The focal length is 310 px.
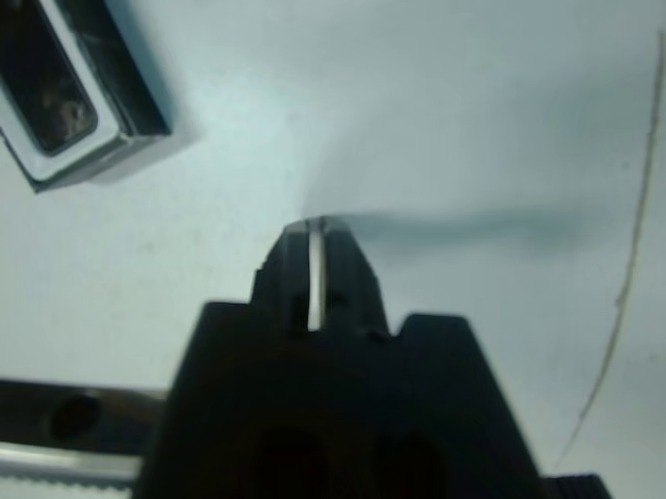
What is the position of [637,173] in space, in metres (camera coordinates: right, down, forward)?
(0.112, -0.027, 0.103)

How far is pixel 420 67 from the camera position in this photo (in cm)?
10.3

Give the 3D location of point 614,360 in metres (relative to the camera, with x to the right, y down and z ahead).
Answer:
(0.129, 0.047, 0.129)

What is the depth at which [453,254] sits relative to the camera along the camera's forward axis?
12.1cm

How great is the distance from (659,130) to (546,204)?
0.137 ft

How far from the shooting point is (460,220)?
117mm

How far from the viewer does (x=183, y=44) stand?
0.108 metres

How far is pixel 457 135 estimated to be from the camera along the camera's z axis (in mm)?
108

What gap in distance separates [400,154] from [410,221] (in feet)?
0.084

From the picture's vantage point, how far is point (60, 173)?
0.346ft

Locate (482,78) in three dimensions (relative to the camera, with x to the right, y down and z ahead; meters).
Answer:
(0.055, -0.058, 0.102)

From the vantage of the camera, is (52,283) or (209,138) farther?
(52,283)

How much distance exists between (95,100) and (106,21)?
0.032 metres

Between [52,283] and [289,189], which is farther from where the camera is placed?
[52,283]

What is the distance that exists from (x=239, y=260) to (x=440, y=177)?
0.089 meters

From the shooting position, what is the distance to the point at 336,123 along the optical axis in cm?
11.1

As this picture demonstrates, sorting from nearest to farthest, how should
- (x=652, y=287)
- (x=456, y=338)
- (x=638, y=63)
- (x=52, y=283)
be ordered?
(x=456, y=338), (x=638, y=63), (x=652, y=287), (x=52, y=283)

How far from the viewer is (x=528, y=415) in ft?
0.475

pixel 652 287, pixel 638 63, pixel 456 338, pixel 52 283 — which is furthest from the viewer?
pixel 52 283

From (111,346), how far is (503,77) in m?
0.216

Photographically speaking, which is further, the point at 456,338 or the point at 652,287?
the point at 652,287

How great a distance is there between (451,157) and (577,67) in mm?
46

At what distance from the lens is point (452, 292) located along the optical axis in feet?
0.416
